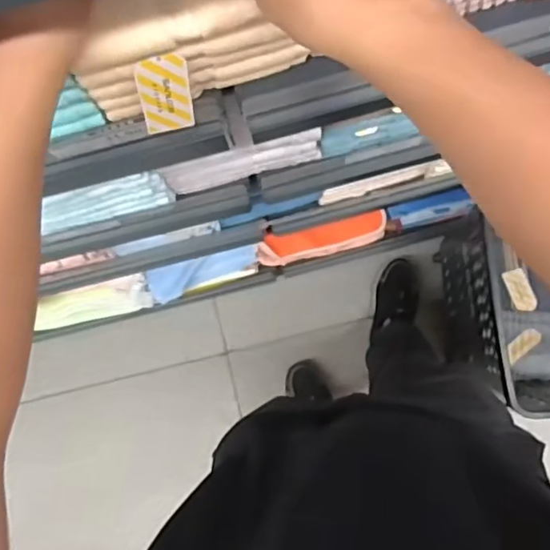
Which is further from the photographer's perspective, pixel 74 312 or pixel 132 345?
pixel 132 345

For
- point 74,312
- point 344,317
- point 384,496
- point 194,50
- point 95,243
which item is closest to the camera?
point 384,496

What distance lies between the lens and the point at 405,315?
1422 millimetres

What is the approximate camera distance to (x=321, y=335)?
63.17 inches

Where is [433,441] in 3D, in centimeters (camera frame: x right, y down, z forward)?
(10.8, 11.4, 41.4)

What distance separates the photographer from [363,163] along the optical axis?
2.666ft

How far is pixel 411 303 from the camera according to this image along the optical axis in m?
1.461

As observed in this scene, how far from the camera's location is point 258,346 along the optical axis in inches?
62.98

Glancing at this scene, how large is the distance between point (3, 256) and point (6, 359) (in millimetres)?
59

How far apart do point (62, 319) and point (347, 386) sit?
0.749 m

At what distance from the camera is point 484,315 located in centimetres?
110.4

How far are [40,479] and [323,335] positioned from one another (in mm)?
839

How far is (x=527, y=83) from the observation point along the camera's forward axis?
0.923 ft

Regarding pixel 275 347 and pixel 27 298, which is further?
pixel 275 347

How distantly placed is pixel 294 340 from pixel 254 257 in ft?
1.267

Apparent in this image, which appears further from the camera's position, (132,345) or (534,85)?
(132,345)

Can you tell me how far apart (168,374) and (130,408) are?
13.8 centimetres

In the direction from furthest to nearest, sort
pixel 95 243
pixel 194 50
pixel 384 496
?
pixel 95 243 > pixel 194 50 > pixel 384 496

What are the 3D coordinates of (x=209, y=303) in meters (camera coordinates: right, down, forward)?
(-0.180, 0.077, 1.595)

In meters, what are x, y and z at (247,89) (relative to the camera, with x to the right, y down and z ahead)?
(-0.025, -0.164, 0.514)

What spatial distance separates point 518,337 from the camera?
1.201m

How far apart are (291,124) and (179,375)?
1.191 metres

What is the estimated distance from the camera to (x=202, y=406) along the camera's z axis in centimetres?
158.4
